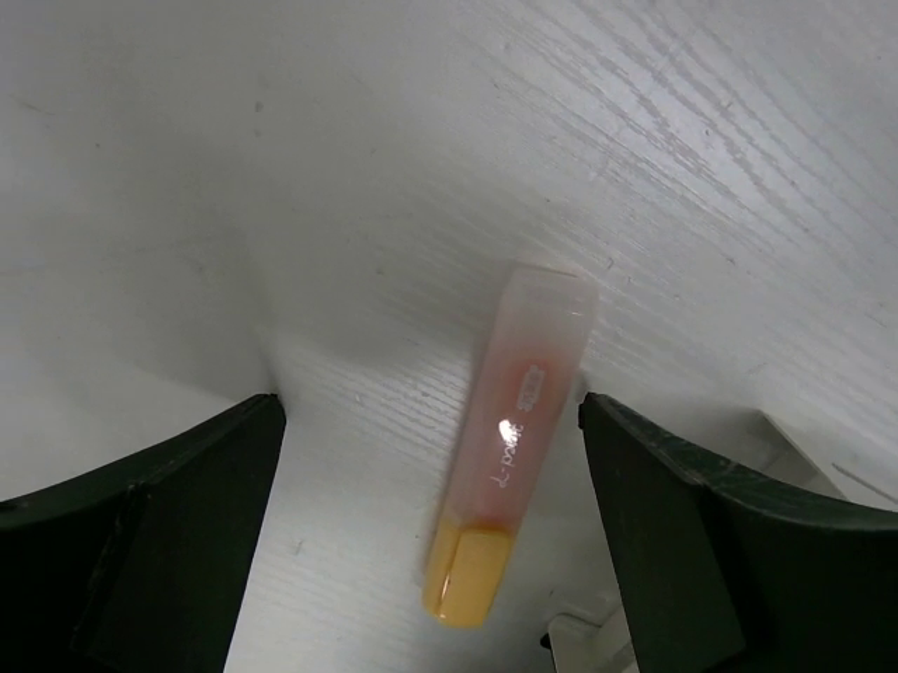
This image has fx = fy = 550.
Planning a pinch grasp on the pink highlighter: how wide is it? -> 0.023 m
